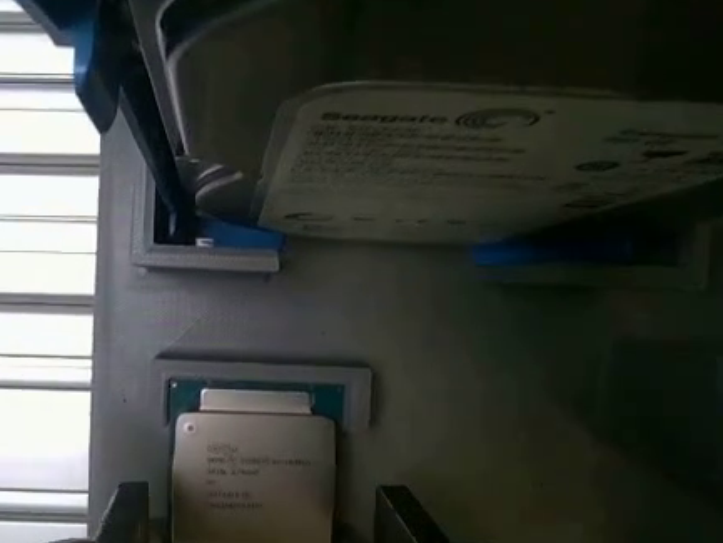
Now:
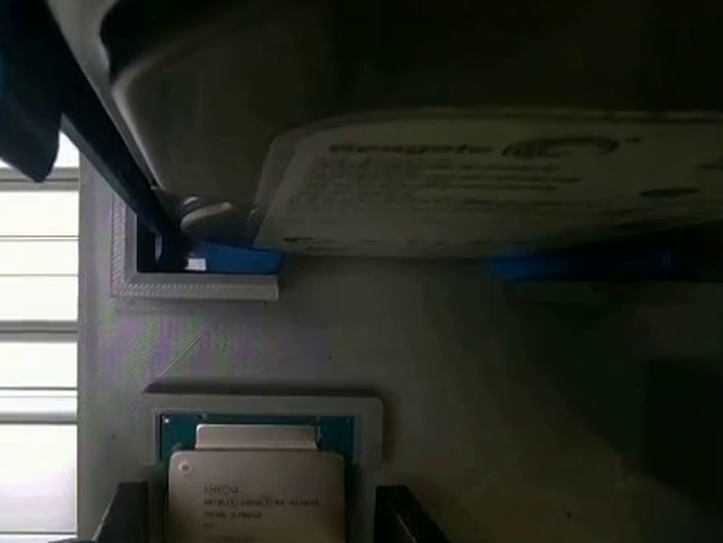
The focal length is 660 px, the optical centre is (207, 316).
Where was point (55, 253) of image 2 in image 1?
[74, 232]
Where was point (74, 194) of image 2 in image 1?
[93, 178]
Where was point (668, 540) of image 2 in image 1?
[631, 507]
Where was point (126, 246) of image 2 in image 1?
[144, 219]
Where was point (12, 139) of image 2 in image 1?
[91, 96]
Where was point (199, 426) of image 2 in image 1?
[204, 391]
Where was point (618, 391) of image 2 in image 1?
[587, 369]
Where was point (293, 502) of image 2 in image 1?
[287, 461]
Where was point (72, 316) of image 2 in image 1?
[89, 290]
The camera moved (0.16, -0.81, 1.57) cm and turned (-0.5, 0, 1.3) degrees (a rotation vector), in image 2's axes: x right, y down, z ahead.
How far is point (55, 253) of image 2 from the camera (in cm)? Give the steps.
In image 1: (74, 232)
Lens distortion: small
With the camera's turn undone = (74, 232) rotated by (0.5, 0, -1.3) degrees = (72, 229)
Disparity in y = 229 - 253 = -24 px
Pixels from centre = 229 - 316 = -87 px
Depth = (focal length * move down - pixels from centre * move ahead) / disparity = (660 * (-0.81) - (-87) * 1.57) / (-24) = (-534.6 - (-136.59)) / (-24) = -398.01 / (-24) = 16.6 cm
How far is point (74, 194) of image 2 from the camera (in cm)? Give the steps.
In image 1: (93, 178)
Lens distortion: small
With the camera's turn undone = (93, 178) rotated by (0.5, 0, -1.3) degrees = (90, 175)
Disparity in y = 175 - 194 = -19 px
Pixels from centre = 175 - 316 = -141 px
Depth = (focal length * move down - pixels from centre * move ahead) / disparity = (660 * (-0.81) - (-141) * 1.57) / (-19) = (-534.6 - (-221.37)) / (-19) = -313.23 / (-19) = 16.5 cm
